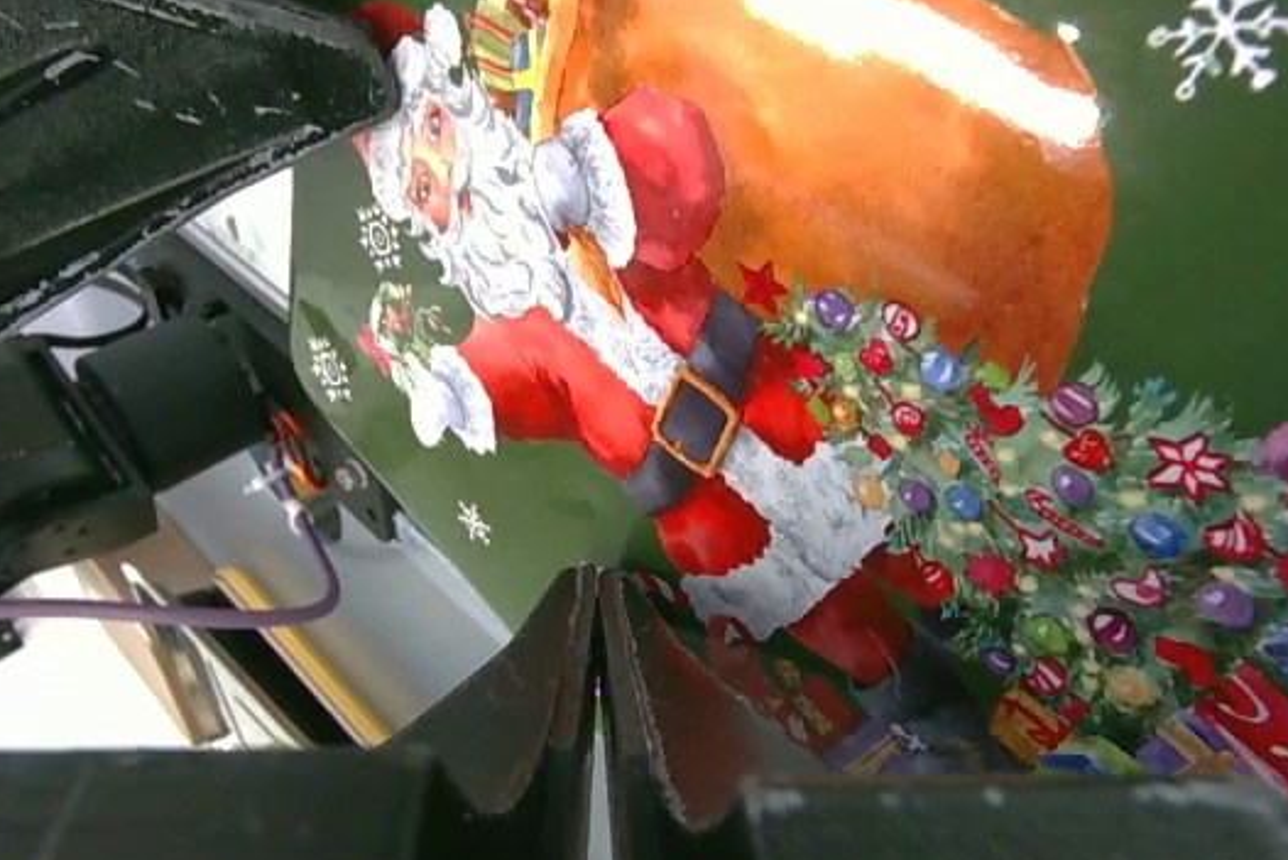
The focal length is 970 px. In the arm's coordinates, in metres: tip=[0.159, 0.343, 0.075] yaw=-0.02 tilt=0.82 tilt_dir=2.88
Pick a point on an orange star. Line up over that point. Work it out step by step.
Orange star: at (765, 290)
Going straight down, the gripper lands at: (615, 579)
Gap right in the image ≈ 0.021 m
Gap up in the image ≈ 0.059 m
Image right, in the arm's axes = (cos(yaw), sin(yaw)) = (cos(-0.02), sin(-0.02)) = (1.000, -0.020)
Image up, in the arm's axes = (-sin(yaw), cos(yaw)) = (0.020, 1.000)
Move = gap right · image right + gap up · image up = 0.021 · (1.000, -0.020) + 0.059 · (0.020, 1.000) = (0.022, 0.059) m
Goal = tip + move = (0.159, 0.343) + (0.022, 0.059) = (0.181, 0.402) m
Length of the move = √(0.022² + 0.059²) = 0.063 m
Lined up already (within 0.02 m)? 0.063 ≥ 0.02, so no
